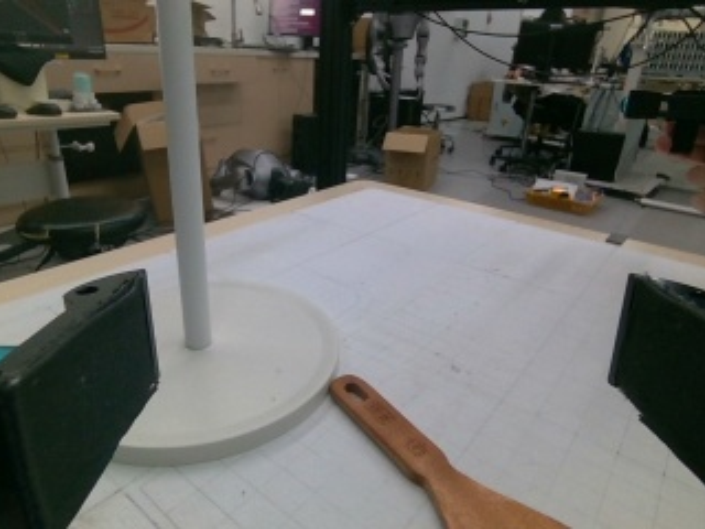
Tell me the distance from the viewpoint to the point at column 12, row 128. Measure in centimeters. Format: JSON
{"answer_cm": 134.3}

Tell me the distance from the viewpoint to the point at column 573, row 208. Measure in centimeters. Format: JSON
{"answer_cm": 301.8}

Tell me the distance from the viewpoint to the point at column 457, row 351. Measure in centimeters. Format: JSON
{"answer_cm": 38.0}

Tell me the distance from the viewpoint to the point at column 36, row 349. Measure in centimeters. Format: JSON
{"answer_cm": 6.3}

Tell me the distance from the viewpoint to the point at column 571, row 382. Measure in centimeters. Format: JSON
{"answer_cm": 35.2}

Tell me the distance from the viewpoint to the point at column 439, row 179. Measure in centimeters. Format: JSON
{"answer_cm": 366.4}

